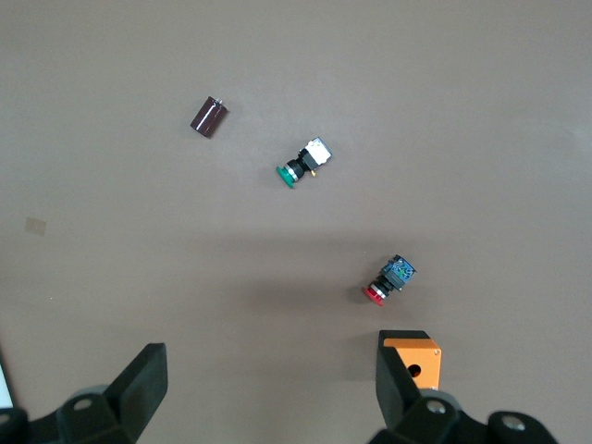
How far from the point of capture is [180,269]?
562mm

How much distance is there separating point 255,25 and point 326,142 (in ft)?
0.644

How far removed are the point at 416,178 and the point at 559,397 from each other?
0.451m

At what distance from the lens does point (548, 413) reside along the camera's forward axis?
23.85 inches

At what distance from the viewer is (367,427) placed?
605 millimetres

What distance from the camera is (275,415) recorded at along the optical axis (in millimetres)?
600

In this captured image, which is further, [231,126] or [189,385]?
[189,385]

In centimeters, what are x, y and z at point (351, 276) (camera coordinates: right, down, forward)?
(8.5, 8.3, 56.7)

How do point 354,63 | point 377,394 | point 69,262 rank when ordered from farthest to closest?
point 69,262
point 354,63
point 377,394

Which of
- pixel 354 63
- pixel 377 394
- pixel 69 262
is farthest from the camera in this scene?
pixel 69 262

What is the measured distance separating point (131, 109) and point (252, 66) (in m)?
0.190

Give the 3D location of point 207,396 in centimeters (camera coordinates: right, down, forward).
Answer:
(-15.1, 28.8, 59.3)

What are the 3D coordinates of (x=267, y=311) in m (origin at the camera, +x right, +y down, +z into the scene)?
(-0.049, 0.141, 0.573)

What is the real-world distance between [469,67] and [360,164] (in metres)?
0.213

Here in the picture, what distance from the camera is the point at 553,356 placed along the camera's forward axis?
0.592 metres

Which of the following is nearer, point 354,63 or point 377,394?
point 377,394

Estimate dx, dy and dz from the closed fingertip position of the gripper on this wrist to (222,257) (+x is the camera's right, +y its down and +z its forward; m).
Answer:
(-0.108, -0.006, 0.396)

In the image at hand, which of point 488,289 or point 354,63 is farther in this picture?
point 488,289

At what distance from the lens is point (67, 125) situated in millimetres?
528

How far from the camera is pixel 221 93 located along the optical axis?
52.5 cm

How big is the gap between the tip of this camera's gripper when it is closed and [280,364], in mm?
457

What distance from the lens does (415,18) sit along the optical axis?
0.514 metres

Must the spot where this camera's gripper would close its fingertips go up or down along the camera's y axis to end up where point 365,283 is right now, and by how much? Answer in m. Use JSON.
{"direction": "down", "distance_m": 0.036}

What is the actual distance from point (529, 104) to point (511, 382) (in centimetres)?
45.3

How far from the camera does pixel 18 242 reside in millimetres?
551

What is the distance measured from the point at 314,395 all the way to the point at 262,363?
10.5 centimetres

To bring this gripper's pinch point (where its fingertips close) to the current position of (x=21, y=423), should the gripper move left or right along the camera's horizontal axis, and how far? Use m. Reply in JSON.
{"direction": "left", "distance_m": 0.068}
